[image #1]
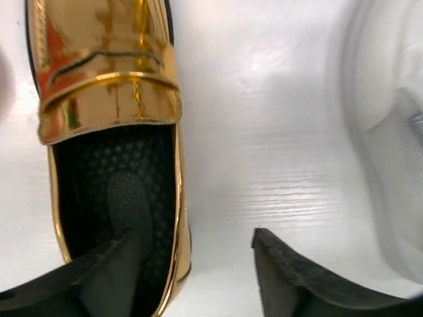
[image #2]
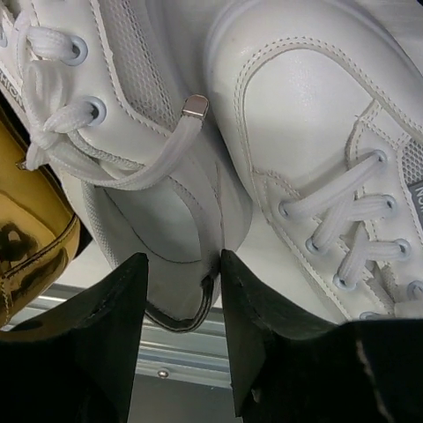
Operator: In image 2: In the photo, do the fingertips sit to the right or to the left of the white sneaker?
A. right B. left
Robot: B.
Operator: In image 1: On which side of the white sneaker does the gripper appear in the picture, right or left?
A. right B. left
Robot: B.
